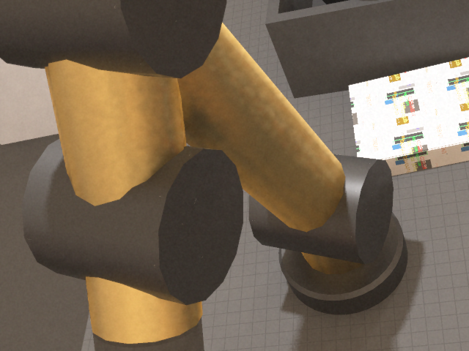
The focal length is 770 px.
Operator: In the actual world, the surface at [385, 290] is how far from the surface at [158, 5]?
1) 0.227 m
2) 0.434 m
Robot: 2
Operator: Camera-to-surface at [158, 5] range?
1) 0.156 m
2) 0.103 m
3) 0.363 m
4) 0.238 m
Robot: 3
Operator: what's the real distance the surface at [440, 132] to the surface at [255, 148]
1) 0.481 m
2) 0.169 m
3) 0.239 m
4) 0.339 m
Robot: 4
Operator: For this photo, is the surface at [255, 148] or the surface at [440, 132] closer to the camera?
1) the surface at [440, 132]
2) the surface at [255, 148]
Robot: 2
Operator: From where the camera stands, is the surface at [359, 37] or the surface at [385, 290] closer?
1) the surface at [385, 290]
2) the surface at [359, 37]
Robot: 1
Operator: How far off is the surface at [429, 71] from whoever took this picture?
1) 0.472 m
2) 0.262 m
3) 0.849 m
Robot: 3
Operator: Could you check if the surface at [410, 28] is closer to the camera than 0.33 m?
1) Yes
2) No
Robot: 2
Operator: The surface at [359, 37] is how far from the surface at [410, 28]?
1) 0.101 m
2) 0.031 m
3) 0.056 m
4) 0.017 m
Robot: 3
